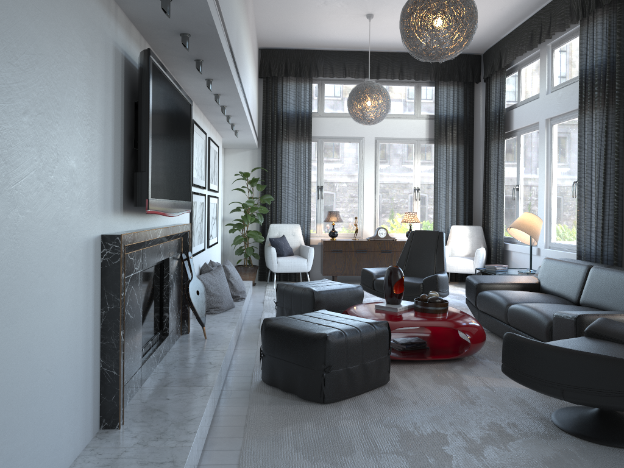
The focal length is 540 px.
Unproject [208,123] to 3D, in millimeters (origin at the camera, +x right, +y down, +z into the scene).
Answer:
(-1011, -866, 5256)

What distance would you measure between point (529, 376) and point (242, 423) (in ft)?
4.42

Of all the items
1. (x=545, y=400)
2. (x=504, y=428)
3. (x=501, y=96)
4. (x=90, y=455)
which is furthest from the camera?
(x=501, y=96)

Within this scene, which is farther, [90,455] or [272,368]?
[272,368]

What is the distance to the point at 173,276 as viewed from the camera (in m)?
3.41

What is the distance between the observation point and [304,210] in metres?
7.68

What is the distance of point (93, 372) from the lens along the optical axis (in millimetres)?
2042

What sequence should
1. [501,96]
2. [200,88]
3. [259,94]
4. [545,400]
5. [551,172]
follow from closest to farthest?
1. [545,400]
2. [200,88]
3. [551,172]
4. [501,96]
5. [259,94]

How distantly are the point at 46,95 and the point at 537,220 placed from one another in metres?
4.78

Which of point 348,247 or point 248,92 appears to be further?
point 348,247

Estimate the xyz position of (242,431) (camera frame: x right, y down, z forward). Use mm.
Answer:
(-322, 1009, 2491)

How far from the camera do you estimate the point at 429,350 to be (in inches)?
154

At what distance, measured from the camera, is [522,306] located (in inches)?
151

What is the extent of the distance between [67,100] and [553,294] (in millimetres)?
4030

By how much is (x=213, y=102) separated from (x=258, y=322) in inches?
77.7

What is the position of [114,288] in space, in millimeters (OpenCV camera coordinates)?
(-776, 299, 2120)

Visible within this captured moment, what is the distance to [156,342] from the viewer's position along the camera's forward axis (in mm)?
3141

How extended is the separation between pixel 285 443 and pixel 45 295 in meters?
1.26

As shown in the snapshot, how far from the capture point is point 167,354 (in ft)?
10.5

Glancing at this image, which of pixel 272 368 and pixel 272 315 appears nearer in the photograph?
pixel 272 368

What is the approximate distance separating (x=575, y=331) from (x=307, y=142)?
5.12m

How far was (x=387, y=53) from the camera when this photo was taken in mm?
7687

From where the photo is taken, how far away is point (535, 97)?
255 inches
